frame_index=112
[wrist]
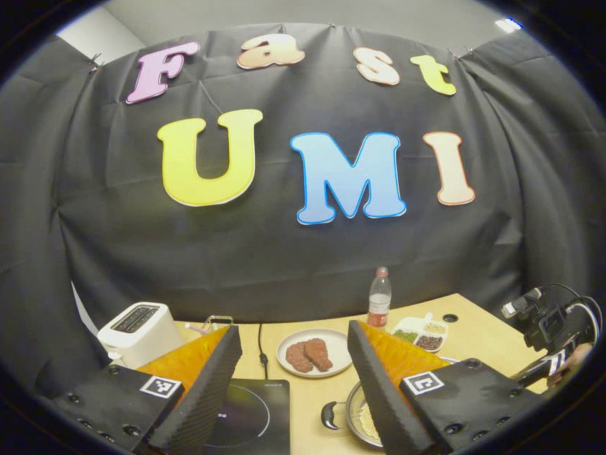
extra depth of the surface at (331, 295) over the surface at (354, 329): 21.3 inches
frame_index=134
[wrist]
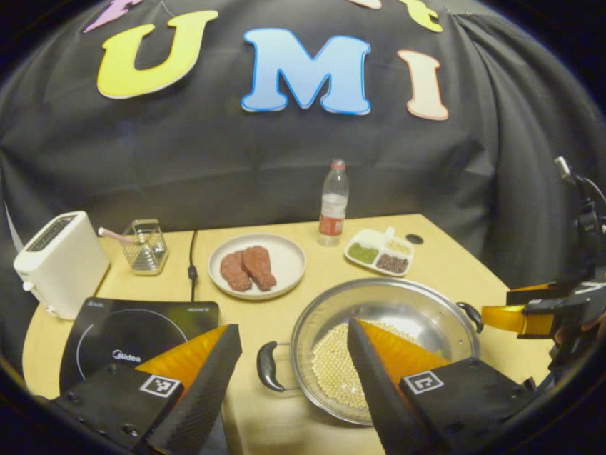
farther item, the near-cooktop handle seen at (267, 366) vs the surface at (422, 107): The surface at (422, 107)
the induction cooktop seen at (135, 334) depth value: 9.3 inches
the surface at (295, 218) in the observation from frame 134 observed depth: 25.0 inches
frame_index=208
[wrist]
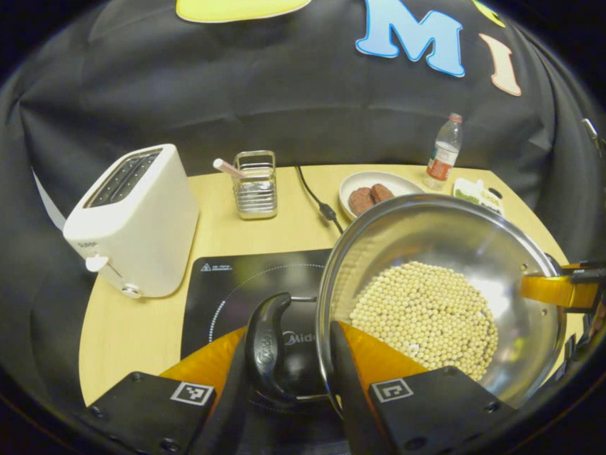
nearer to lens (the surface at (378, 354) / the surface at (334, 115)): The surface at (378, 354)
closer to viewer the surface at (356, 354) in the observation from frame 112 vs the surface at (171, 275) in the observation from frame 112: The surface at (356, 354) in the observation from frame 112
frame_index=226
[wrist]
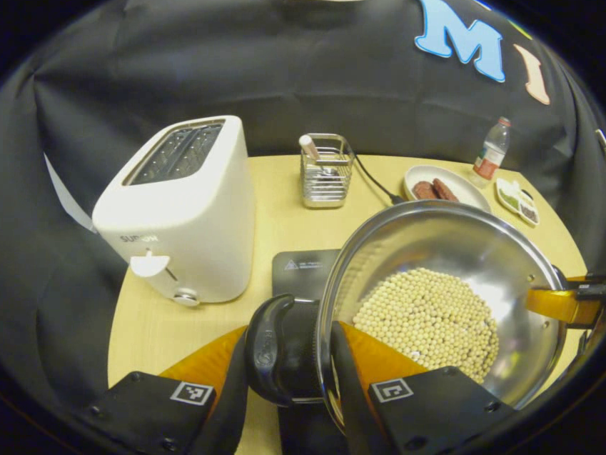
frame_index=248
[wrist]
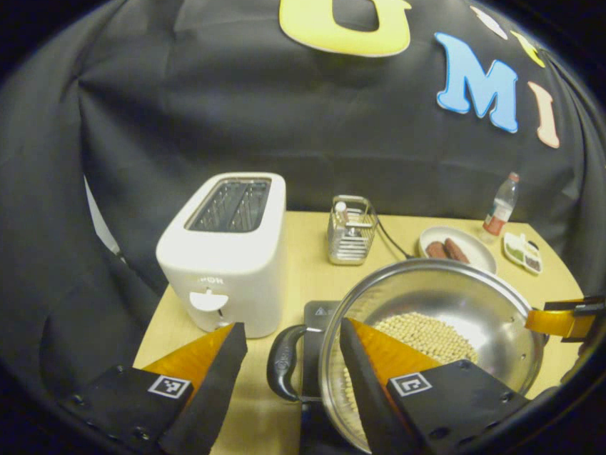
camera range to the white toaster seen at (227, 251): 7.3 inches
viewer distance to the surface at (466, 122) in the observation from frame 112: 25.5 inches
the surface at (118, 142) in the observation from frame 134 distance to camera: 15.2 inches
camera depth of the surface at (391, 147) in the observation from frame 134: 21.8 inches
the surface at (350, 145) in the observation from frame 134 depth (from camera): 21.2 inches
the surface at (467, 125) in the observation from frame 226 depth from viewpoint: 14.8 inches
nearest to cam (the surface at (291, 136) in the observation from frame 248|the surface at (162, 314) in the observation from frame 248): The surface at (162, 314) in the observation from frame 248
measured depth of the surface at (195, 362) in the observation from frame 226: 3.2 inches
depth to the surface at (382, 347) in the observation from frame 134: 4.2 inches
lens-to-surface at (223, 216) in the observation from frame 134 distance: 23.1 inches
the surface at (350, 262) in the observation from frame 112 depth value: 26.0 inches
